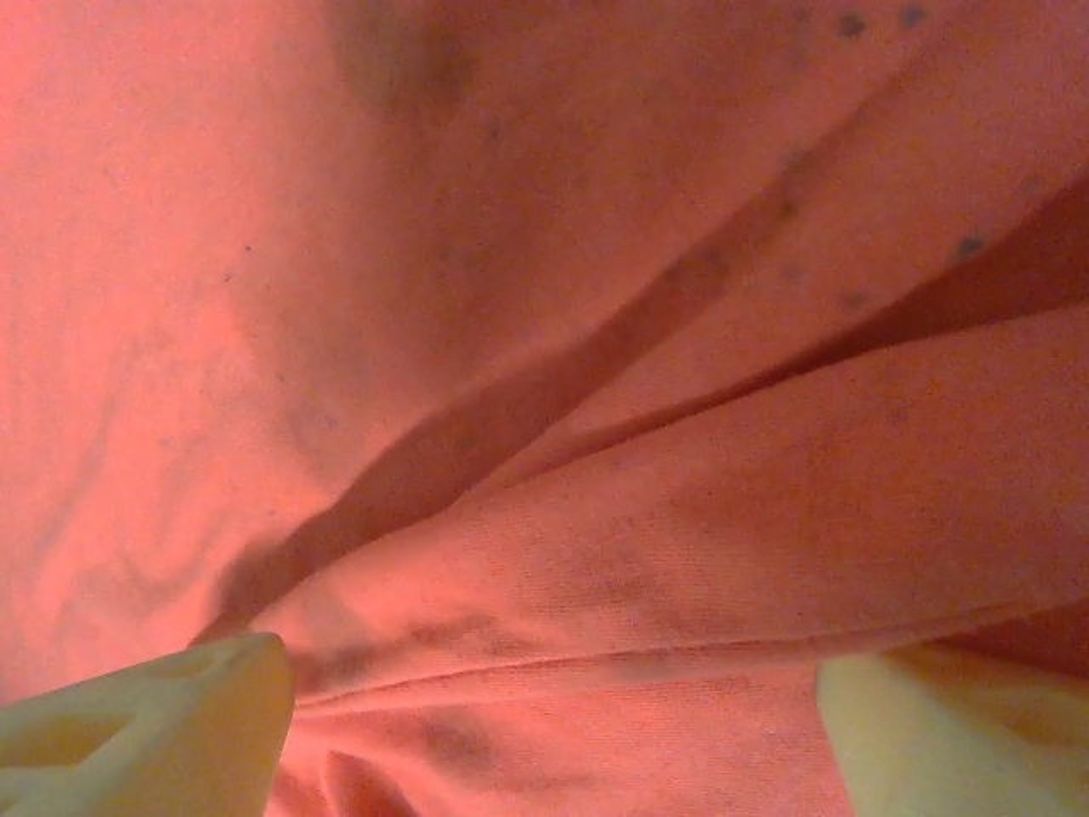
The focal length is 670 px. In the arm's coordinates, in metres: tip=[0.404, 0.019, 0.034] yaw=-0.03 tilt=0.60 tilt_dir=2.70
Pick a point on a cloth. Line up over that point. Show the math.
Cloth: pixel (647, 562)
Spot straight below the gripper: (574, 644)
Gap right in the image ~ 0.011 m
Gap up in the image ~ 0.014 m
Image right, in the arm's axes = (cos(yaw), sin(yaw)) = (cos(-0.03), sin(-0.03)) = (1.000, -0.030)
Image up, in the arm's axes = (-sin(yaw), cos(yaw)) = (0.030, 1.000)
Move = gap right * image right + gap up * image up = 0.011 * (1.000, -0.030) + 0.014 * (0.030, 1.000) = (0.011, 0.014) m
New position = tip + move = (0.404, 0.019) + (0.011, 0.014) = (0.415, 0.033) m
Length of the move = sqrt(0.011**2 + 0.014**2) = 0.018 m
Lined up before the move (within 0.02 m)? 0.018 < 0.02, so yes
